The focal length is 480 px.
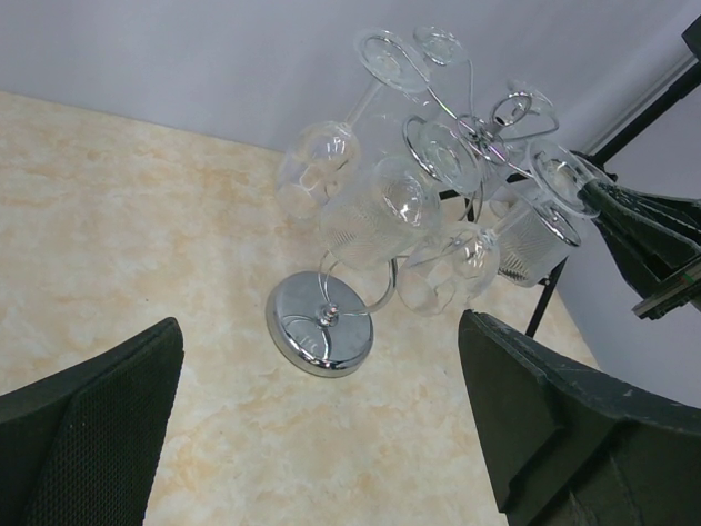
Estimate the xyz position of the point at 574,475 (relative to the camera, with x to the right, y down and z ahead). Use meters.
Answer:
(0.039, 0.037, 0.086)

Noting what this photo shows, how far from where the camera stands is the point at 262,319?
58.8 centimetres

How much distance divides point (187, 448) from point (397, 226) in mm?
301

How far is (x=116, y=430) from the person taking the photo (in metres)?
0.095

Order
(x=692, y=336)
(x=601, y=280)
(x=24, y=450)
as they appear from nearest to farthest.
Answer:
(x=24, y=450) → (x=692, y=336) → (x=601, y=280)

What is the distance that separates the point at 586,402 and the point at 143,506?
3.97 inches

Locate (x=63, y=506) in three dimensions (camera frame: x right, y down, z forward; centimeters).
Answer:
(-4.7, 4.0, 7.5)

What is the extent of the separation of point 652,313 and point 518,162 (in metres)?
0.158

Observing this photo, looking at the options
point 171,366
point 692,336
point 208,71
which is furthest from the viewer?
point 692,336

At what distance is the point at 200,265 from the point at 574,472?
55.2 cm

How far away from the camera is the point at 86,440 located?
0.270 feet

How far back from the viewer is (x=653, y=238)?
12.74 inches

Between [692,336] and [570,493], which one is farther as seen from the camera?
[692,336]

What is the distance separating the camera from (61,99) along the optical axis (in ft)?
2.062

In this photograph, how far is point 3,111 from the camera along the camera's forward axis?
1.891 ft

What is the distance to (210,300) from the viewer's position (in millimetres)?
565

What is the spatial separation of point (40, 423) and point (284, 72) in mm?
692

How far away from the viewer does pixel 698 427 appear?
0.065 meters

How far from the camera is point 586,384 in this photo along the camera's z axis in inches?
3.68

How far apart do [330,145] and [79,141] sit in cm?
38.9

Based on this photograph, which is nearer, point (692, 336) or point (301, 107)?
point (301, 107)

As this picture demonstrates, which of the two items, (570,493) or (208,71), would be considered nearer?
(570,493)

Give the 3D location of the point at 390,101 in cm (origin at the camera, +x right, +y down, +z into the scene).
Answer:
(3.3, -13.6, 40.8)
